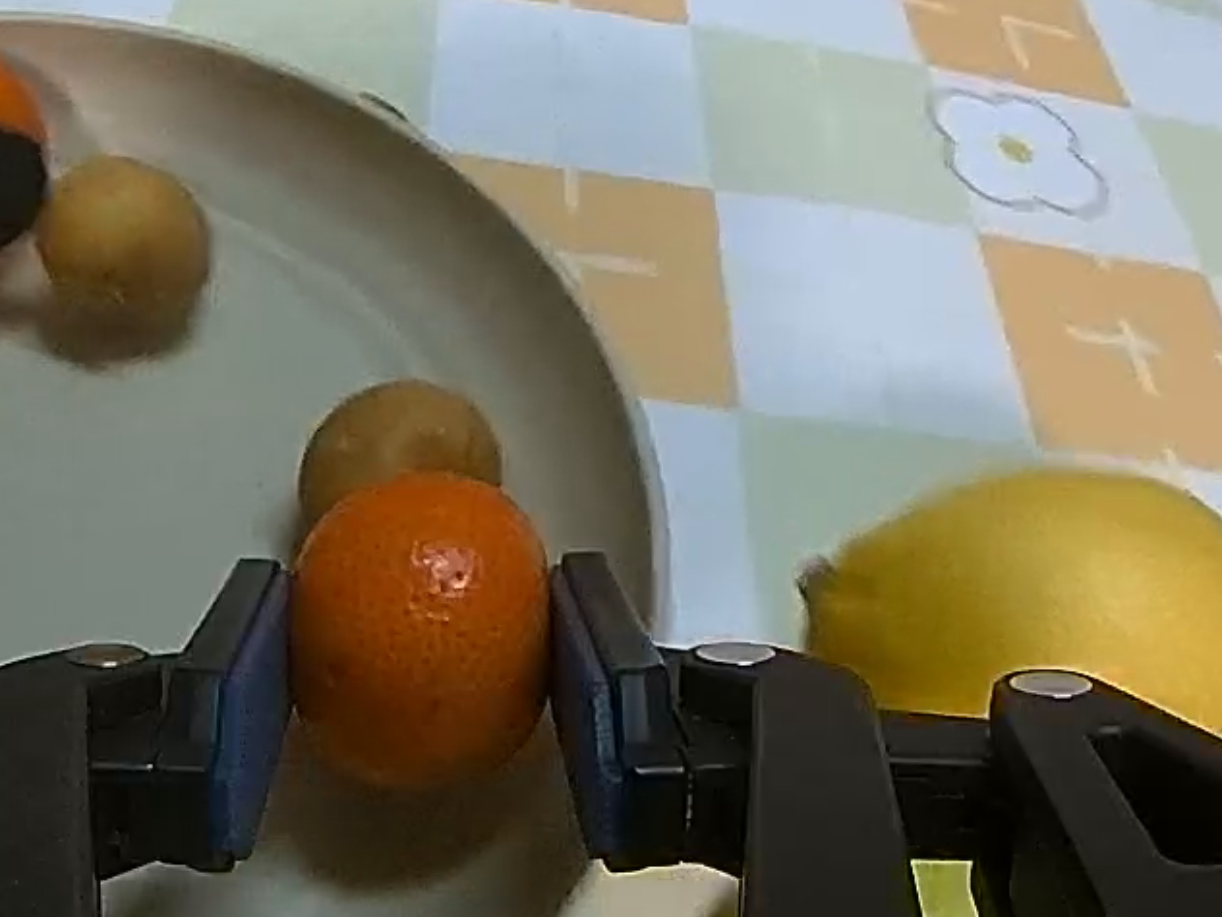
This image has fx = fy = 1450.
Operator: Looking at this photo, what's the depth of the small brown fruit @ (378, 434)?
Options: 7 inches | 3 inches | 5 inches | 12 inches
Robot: 7 inches
